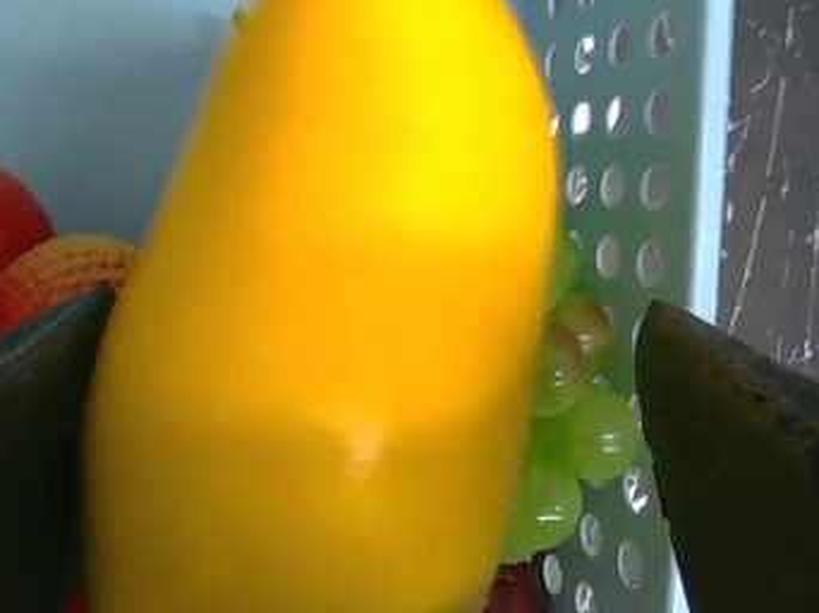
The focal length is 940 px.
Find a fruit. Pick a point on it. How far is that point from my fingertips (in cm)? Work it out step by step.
Where the fingertips would meet: pixel (373, 317), depth: about 14.9 cm
Fruit: pixel (310, 405), depth: about 10.1 cm
Forward = object depth - fingertip depth = 10.1 - 14.9 = -4.8 cm
Right of the fingertips: about -0.6 cm
Down from the fingertips: about 0.3 cm
Straight-line distance = sqrt(forward^2 + right^2 + down^2) = sqrt((-4.8)^2 + (-0.6)^2 + 0.3^2) = 4.8 cm
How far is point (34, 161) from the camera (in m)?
0.220
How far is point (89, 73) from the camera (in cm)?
22.3
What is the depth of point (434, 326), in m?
0.107
